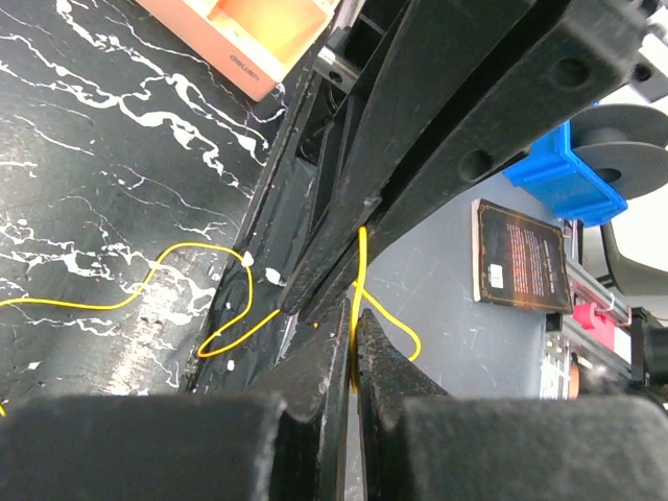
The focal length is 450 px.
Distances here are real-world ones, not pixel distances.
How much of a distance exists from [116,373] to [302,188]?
0.241 metres

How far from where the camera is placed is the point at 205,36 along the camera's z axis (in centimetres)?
40.8

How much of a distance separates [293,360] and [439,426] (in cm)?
6.6

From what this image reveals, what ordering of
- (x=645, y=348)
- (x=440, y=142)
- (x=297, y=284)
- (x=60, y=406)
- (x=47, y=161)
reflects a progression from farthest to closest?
(x=645, y=348) > (x=47, y=161) > (x=297, y=284) > (x=440, y=142) > (x=60, y=406)

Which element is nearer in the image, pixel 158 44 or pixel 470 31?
pixel 470 31

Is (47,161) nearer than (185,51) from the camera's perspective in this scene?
Yes

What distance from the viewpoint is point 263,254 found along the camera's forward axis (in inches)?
16.94

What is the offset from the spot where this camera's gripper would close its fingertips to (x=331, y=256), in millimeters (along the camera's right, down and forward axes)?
(-6, -17, -5)

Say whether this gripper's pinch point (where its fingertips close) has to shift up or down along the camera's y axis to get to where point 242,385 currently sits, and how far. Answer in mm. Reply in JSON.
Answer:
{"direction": "down", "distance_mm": 97}

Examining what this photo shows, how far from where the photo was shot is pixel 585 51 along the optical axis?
0.313ft

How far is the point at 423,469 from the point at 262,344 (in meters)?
0.393

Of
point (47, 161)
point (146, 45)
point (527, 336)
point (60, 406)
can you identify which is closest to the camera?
point (60, 406)

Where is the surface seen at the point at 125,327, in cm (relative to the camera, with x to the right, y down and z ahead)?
(-15.6, 5.8, 34.7)

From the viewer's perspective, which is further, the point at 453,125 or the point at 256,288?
the point at 256,288

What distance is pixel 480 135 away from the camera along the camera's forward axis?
0.386ft

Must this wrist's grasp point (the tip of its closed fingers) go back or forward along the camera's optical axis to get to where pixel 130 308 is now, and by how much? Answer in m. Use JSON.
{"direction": "forward", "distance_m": 0.202}

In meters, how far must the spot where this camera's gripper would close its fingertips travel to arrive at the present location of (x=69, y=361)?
0.262

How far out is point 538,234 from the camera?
0.699 meters

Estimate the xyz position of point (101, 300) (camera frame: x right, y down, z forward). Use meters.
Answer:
(-0.171, 0.037, 0.341)

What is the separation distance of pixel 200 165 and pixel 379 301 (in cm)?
23.3

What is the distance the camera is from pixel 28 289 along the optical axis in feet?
1.037

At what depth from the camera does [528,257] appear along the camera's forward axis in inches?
26.45

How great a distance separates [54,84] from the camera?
35.2 centimetres

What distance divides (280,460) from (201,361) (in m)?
0.360

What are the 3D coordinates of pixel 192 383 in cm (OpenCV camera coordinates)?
(-11.3, 10.7, 36.7)

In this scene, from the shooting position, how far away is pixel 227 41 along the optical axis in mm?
405

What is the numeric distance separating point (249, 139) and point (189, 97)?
65 mm
